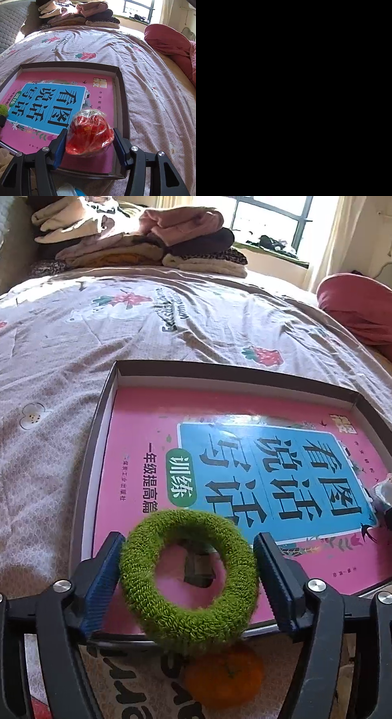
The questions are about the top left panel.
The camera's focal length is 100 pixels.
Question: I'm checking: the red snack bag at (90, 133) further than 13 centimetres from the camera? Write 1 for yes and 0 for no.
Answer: 0

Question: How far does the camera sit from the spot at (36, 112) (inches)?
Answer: around 6.0 inches

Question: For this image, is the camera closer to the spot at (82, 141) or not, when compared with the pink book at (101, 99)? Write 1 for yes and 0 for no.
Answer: 1

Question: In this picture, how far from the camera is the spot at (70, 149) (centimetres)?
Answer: around 8.3 centimetres

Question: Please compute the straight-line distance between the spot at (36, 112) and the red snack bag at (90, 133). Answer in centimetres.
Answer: around 12.7 centimetres

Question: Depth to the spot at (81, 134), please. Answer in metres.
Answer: around 0.088 metres

